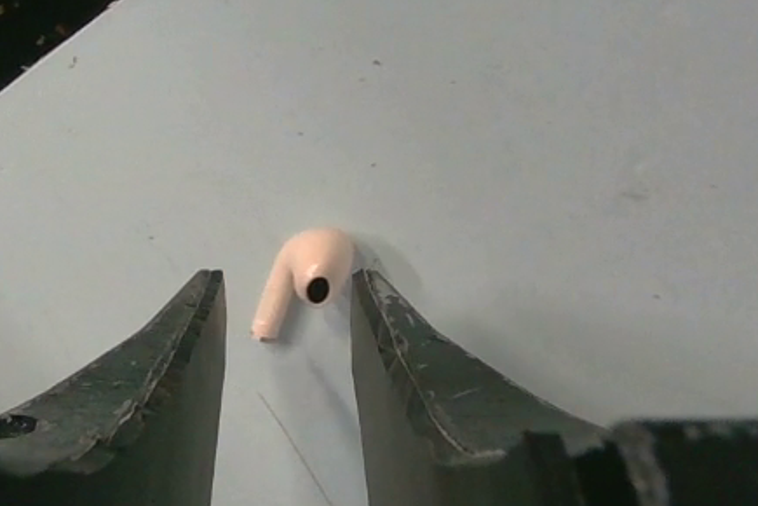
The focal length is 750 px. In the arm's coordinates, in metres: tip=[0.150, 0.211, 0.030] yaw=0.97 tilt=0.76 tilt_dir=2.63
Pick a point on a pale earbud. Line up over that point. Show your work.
Pale earbud: at (311, 266)
Where the gripper would land: (292, 266)
Offset right in the image ≈ 0.004 m
Offset up in the image ≈ 0.000 m
Image right, in the arm's axes = (cos(yaw), sin(yaw)) = (cos(0.97), sin(0.97)) = (0.565, 0.825)
Image up, in the arm's axes = (-sin(yaw), cos(yaw)) = (-0.825, 0.565)
Move = offset right · image right + offset up · image up = 0.004 · (0.565, 0.825) + 0.000 · (-0.825, 0.565) = (0.002, 0.003) m
Target = tip + move = (0.150, 0.211) + (0.002, 0.003) = (0.152, 0.214) m
Distance to move = √(0.002² + 0.003²) = 0.004 m
Lined up to begin with (within 0.02 m)? 0.004 < 0.02, so yes
